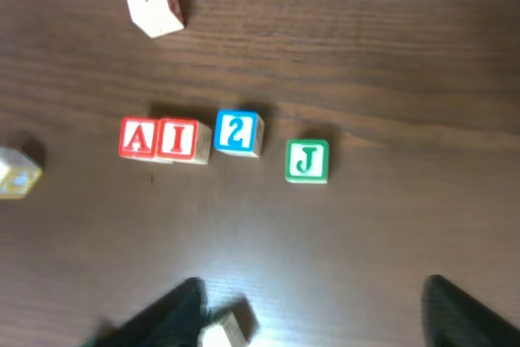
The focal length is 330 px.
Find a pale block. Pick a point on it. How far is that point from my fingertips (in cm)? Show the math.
Where the fingertips would meet: pixel (309, 302), depth ≈ 9.5 cm
Pale block: pixel (156, 15), depth ≈ 25.4 cm
Ahead = object depth - fingertip depth = 25.4 - 9.5 = 15.9 cm
Right of the fingertips ≈ -11.9 cm
Down from the fingertips ≈ -16.3 cm
Distance = √(ahead² + right² + down²) = √(15.9² + (-11.9)² + (-16.3)²) = 25.7 cm
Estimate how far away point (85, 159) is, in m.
0.279
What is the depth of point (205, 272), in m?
0.268
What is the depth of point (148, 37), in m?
0.282
